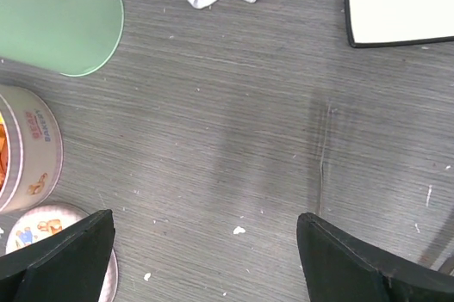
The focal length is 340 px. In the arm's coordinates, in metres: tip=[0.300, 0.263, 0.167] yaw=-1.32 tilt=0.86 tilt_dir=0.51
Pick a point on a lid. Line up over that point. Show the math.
Lid: at (46, 221)
Spot straight below the gripper: (257, 190)
Gap right in the image ≈ -0.216 m
Gap up in the image ≈ -0.036 m
Image right, in the arm's axes = (cos(yaw), sin(yaw)) = (cos(-1.32), sin(-1.32)) = (0.248, -0.969)
Image up, in the arm's axes = (-sin(yaw), cos(yaw)) = (0.969, 0.248)
Move = gap right · image right + gap up · image up = -0.216 · (0.248, -0.969) + (-0.036) · (0.969, 0.248) = (-0.088, 0.200) m
Goal = tip + move = (0.300, 0.263) + (-0.088, 0.200) = (0.212, 0.463) m
Length of the move = √((-0.088)² + 0.200²) = 0.219 m
Lined up already (within 0.02 m)? 0.219 ≥ 0.02, so no
